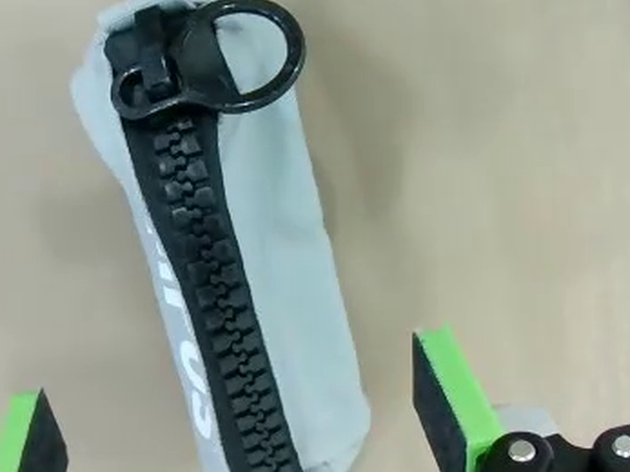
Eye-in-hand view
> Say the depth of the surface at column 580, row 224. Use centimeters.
30.6
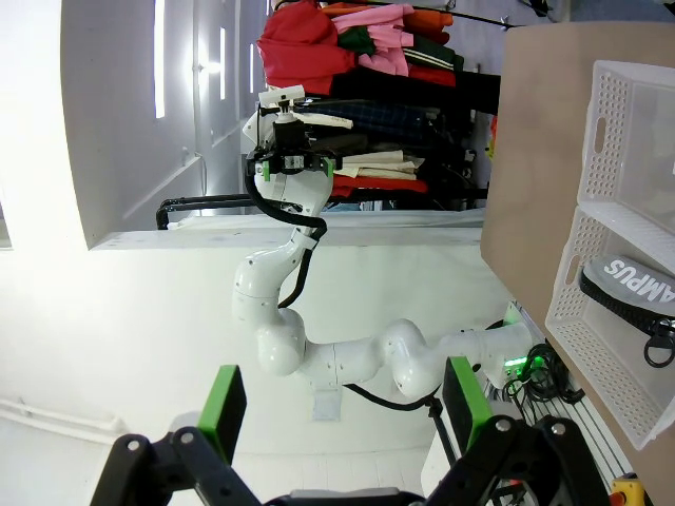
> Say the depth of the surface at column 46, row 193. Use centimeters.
166.0
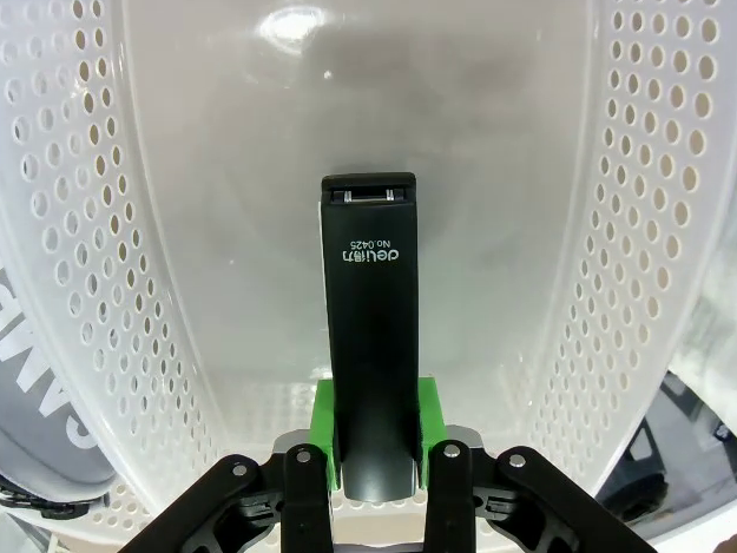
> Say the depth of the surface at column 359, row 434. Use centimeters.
12.9
